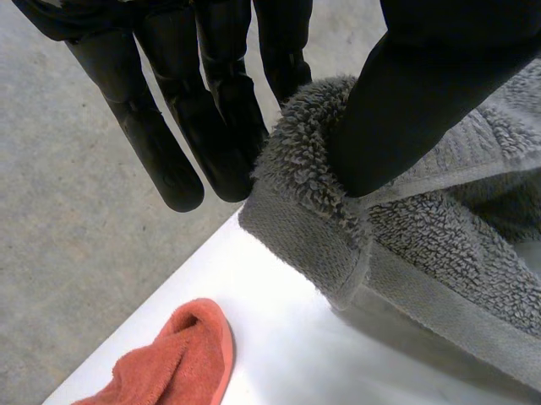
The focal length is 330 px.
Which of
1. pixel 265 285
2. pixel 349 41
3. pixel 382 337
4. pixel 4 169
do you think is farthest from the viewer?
pixel 349 41

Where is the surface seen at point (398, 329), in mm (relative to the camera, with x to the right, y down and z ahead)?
(94, 92, 243)

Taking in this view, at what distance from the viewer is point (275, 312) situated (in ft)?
1.107

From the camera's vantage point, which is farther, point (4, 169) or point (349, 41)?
point (349, 41)

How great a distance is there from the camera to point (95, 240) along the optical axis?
22.31 inches

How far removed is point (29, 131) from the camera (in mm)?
513

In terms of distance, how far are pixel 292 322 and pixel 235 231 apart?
29.7cm

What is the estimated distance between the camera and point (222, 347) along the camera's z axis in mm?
312

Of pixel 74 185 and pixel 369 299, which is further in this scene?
pixel 74 185

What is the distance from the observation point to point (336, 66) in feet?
2.505

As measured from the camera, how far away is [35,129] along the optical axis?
51.7 centimetres

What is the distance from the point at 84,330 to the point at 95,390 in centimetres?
13.8

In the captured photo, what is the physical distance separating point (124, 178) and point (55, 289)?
0.709 ft

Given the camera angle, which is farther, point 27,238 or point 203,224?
point 203,224

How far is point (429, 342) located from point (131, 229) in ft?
1.692

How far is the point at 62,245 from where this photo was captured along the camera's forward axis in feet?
1.789

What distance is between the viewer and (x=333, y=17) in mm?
750

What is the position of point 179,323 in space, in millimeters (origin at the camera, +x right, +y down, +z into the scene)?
(-95, 123, 344)

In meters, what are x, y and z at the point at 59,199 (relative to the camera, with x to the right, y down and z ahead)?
(-0.346, -0.010, 0.538)

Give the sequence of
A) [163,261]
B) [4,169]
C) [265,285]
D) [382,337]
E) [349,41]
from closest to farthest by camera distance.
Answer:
[382,337]
[265,285]
[4,169]
[163,261]
[349,41]

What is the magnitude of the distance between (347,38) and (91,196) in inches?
25.44

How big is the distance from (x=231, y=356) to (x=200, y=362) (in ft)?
0.102

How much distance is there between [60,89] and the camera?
52.8 cm
